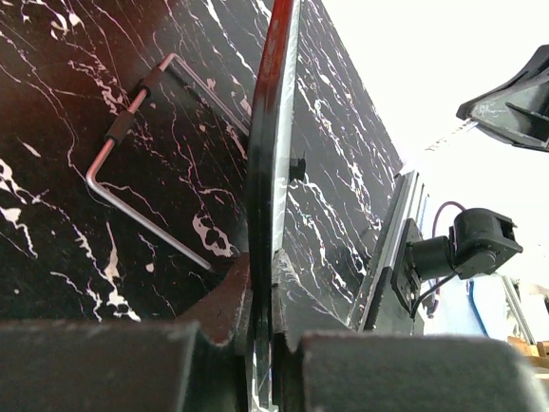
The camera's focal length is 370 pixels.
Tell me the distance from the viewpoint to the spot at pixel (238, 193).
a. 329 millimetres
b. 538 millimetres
a.
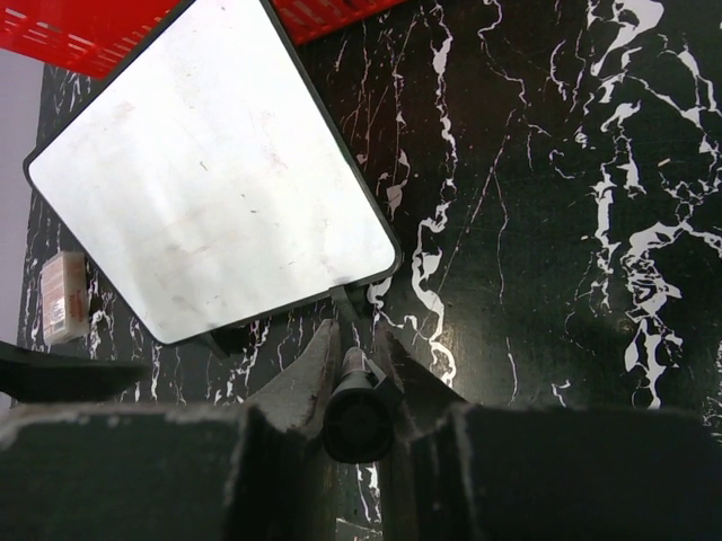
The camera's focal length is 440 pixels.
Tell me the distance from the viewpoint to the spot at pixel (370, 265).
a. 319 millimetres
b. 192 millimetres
a.
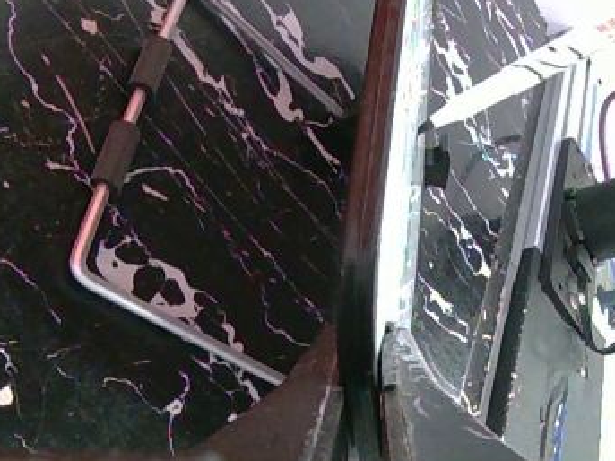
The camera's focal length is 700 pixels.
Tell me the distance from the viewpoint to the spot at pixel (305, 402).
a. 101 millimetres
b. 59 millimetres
a.
